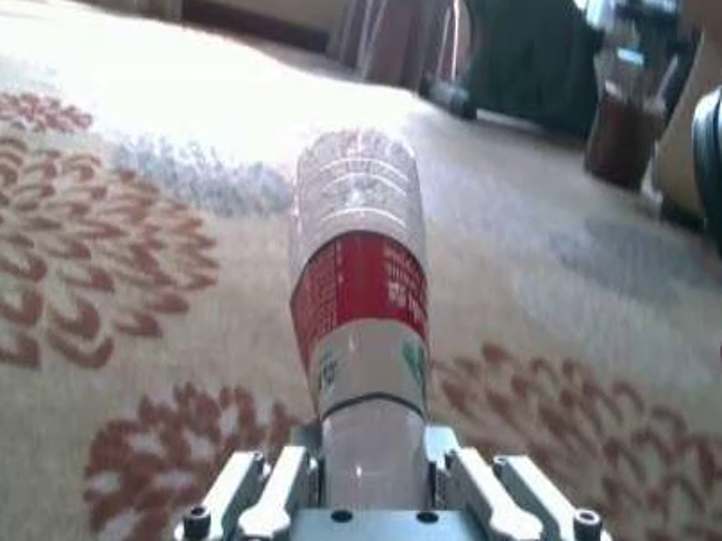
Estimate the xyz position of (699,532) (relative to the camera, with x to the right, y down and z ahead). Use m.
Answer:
(0.338, 0.197, 0.596)

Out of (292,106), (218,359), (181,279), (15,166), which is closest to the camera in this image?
(218,359)

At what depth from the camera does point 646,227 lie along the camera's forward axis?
1.671 m

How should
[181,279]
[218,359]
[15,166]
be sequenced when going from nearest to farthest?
[218,359] < [181,279] < [15,166]

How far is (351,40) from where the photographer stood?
2.809m

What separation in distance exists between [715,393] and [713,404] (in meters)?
0.040

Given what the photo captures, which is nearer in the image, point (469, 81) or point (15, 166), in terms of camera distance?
point (15, 166)

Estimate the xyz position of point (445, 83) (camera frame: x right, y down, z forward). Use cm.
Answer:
(37.7, -64.1, 263.0)

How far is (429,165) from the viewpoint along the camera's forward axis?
5.158 ft

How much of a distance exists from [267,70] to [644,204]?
4.466 feet

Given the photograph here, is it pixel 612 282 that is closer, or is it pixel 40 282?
pixel 40 282

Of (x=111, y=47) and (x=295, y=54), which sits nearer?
(x=111, y=47)

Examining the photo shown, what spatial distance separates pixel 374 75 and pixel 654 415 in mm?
2068

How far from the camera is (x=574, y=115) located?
282.0 cm

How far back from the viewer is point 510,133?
247.7 centimetres

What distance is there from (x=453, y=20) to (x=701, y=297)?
175.8 centimetres

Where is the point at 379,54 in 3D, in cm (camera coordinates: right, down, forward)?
(7.8, -74.2, 263.3)

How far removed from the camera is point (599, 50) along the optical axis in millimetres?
2667

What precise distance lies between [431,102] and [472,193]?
123.6cm

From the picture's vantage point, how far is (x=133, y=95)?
1.344 metres

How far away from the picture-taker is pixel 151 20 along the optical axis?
7.805ft

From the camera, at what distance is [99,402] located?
1.646ft

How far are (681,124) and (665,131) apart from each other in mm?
123
